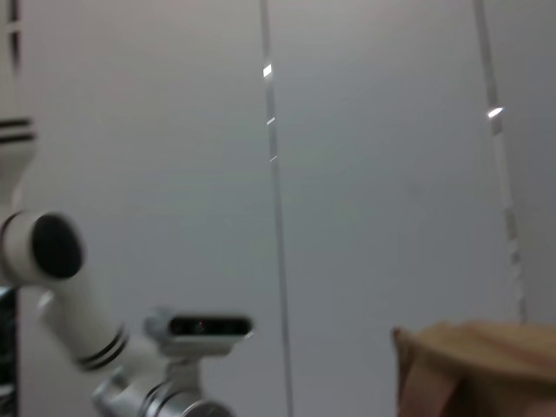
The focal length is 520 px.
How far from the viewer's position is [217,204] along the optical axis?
33.22 inches

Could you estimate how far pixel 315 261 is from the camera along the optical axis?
0.852 metres

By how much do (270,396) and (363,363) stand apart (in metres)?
0.155

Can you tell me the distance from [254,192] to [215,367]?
281 mm

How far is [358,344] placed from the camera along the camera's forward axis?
2.767 feet

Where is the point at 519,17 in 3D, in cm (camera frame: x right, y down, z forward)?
(41.6, -33.9, 93.6)

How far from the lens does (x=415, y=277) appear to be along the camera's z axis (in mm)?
869

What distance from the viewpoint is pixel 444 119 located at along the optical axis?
3.011 ft

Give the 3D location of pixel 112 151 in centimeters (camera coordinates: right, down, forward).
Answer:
(-27.0, -9.2, 83.3)

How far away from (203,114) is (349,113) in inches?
9.67

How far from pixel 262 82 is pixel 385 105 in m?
0.214

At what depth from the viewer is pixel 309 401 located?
0.825 metres

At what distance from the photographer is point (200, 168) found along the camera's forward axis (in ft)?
2.780

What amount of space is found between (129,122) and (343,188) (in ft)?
1.189

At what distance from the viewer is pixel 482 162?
0.914 meters

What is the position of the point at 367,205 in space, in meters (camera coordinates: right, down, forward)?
(0.140, -0.007, 0.876)

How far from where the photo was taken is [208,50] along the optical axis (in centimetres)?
87.5

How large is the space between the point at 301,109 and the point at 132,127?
0.905 ft
